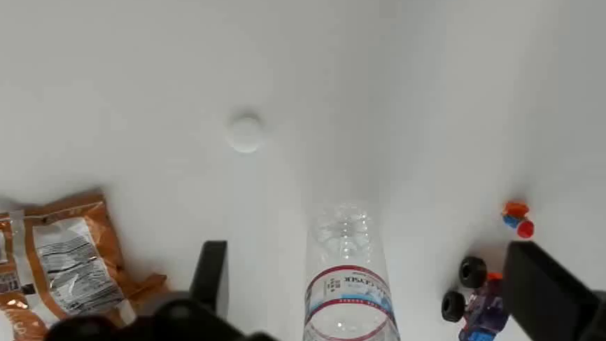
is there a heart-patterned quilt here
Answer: no
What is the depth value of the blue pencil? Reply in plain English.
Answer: I don't see any blue pencil in this image.
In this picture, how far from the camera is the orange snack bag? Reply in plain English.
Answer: 42.9 cm, roughly.
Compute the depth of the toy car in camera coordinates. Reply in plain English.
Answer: Estimated at 43.4 cm.
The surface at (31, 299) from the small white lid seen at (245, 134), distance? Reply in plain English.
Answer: Approximately 24.1 cm.
